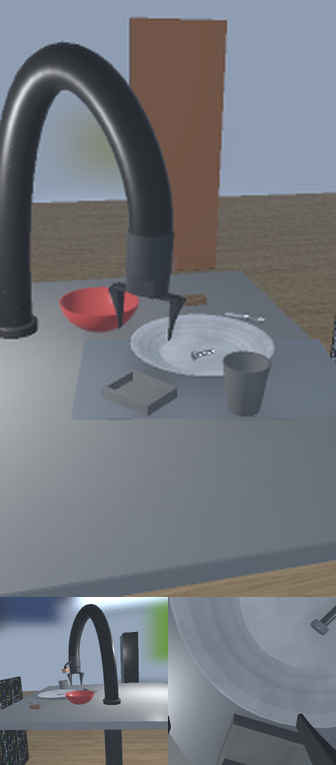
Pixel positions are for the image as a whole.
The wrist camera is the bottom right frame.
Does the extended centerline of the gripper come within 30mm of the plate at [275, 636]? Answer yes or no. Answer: No
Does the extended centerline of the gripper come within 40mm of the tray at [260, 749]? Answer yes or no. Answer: No
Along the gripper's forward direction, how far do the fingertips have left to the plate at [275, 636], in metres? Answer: Approx. 0.062m.
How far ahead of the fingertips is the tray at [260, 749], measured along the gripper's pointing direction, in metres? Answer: About 0.056m, forward only.
